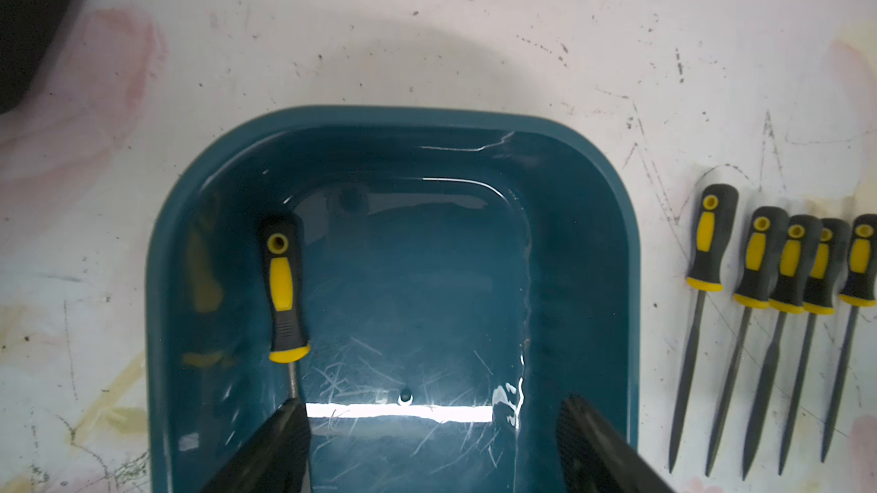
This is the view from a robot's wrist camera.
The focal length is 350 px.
- What left-right shift would put the TCP in line with the shallow dark teal plastic tub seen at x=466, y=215?
- Right 1.7 centimetres
- Is the shallow dark teal plastic tub beyond where the jaws end up after a 20 centimetres advance along their pointing direction?
- No
- In the camera on the hand, the shallow dark teal plastic tub is how much up or down from the gripper center line?
- Up 0.8 centimetres
